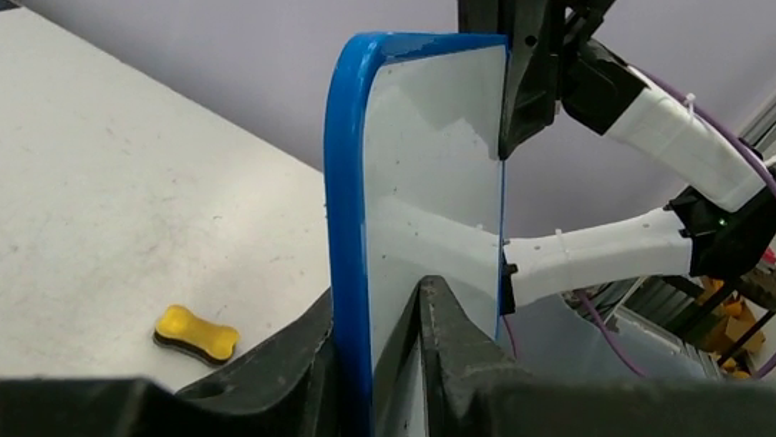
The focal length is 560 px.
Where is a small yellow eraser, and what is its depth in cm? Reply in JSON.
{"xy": [182, 331], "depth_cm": 51.3}
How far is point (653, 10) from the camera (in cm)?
72.4
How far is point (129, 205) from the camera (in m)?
0.625
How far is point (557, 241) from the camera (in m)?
0.627
